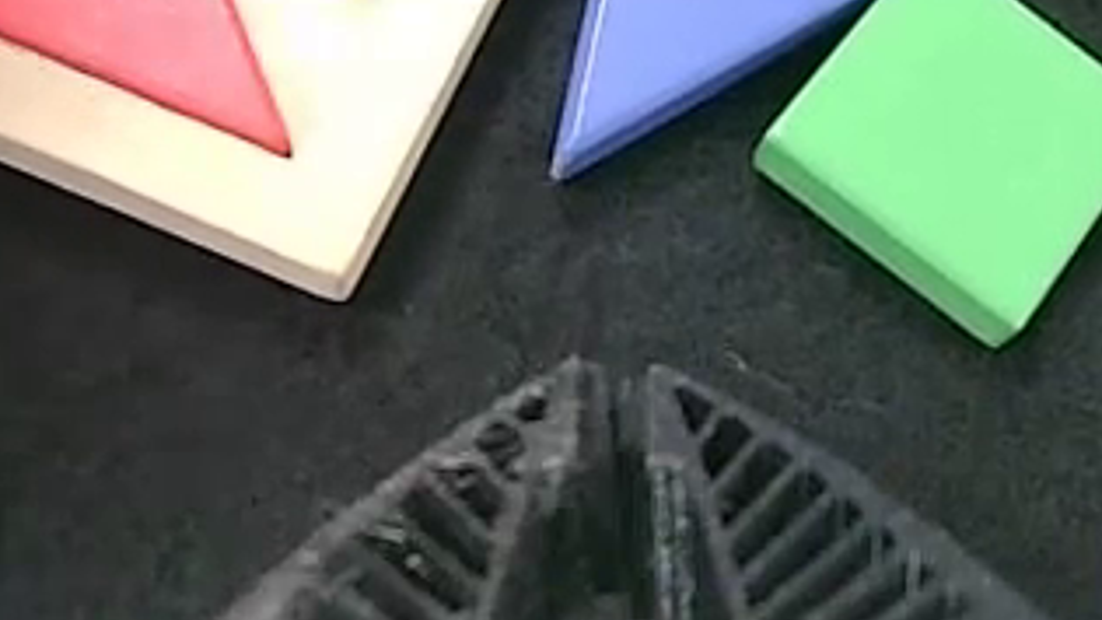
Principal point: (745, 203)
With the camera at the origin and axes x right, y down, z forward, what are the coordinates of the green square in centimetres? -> (2.5, -0.8, 17.9)
